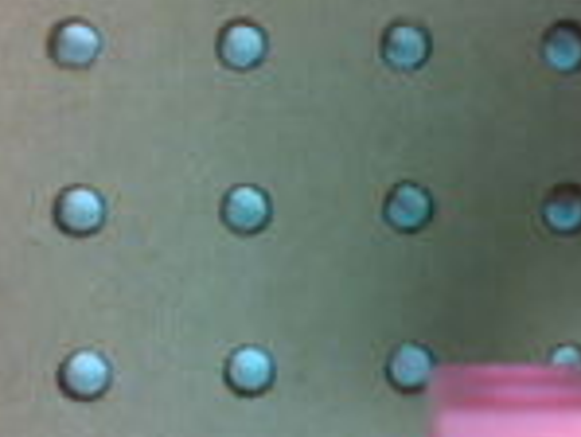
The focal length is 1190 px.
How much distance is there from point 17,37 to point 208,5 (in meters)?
0.029

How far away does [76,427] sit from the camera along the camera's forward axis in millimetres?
187

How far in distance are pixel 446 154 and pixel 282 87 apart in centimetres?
2.7

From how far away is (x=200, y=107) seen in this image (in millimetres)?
187

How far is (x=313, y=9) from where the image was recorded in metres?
0.186

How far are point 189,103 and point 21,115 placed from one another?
2.5 centimetres

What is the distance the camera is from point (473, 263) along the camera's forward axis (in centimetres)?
18.4

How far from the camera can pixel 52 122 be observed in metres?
0.187

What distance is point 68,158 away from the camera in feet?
0.615

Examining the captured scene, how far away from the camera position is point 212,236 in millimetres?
186

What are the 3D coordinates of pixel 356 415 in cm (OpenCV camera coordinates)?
(1.0, 3.1, 18.5)

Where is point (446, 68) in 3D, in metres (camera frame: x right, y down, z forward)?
(0.024, -0.023, 0.185)

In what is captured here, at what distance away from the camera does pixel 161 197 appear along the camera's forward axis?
0.612 ft

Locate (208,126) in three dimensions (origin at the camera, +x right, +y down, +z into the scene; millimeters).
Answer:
(-12, -14, 186)

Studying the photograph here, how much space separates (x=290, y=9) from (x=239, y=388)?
0.059m

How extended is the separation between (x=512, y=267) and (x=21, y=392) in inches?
3.07

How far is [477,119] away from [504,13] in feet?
0.055

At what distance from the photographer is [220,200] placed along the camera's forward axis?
18.6cm
